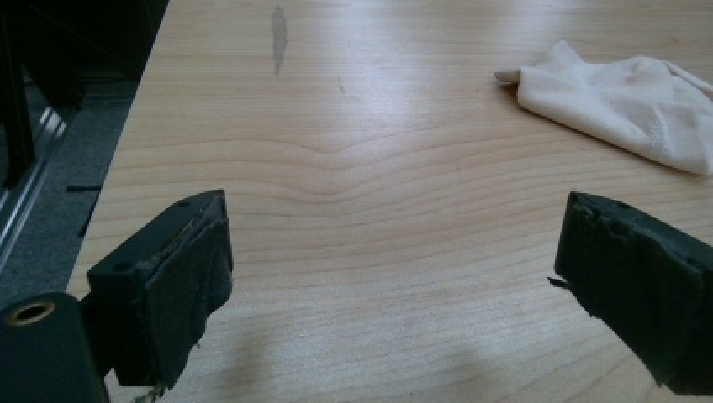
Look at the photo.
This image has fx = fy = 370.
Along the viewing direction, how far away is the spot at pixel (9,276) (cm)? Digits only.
79.6
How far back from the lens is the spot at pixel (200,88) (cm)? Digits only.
18.9
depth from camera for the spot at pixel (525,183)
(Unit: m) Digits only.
0.165
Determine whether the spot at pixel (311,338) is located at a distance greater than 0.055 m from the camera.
yes
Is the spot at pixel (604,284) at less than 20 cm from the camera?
yes
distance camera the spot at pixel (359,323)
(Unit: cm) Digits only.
11.8
